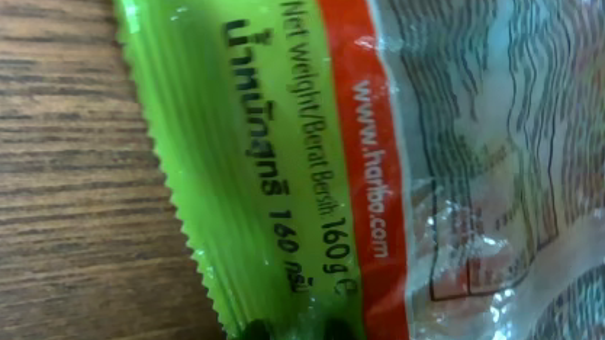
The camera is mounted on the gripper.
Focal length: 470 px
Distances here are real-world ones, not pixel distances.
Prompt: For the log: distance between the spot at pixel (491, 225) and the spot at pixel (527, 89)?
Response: Roughly 2.9 cm.

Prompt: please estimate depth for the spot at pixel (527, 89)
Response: Roughly 9.7 cm.

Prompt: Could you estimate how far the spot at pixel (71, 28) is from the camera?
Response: That's 6.5 cm.

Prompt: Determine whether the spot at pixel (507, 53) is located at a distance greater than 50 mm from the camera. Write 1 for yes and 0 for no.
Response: 1

